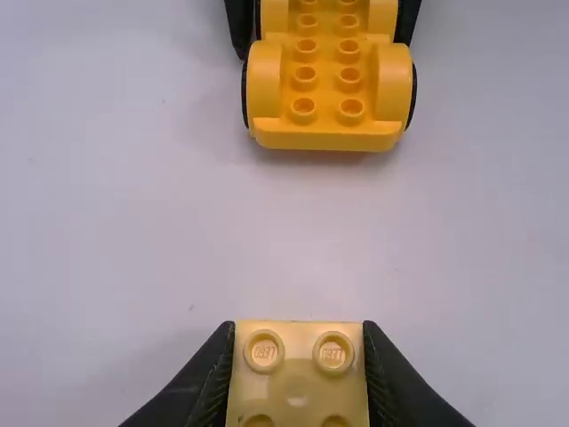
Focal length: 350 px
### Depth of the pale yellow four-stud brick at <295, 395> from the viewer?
79 mm

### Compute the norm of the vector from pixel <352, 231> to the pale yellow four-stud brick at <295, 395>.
57 mm

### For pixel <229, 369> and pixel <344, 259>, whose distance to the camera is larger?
Pixel <344, 259>

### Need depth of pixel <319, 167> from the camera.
131 mm

